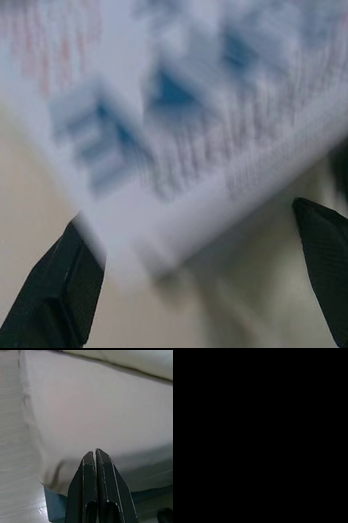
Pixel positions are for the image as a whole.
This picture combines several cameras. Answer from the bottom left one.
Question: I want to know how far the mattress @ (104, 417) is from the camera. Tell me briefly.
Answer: 216 millimeters from the camera.

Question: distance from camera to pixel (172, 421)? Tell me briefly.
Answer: Maybe 215 millimeters.

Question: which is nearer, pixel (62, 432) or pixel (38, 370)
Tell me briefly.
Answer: Should be pixel (62, 432).

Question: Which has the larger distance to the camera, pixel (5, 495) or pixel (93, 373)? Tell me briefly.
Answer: pixel (5, 495)

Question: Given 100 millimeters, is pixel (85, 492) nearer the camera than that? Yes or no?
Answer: Yes

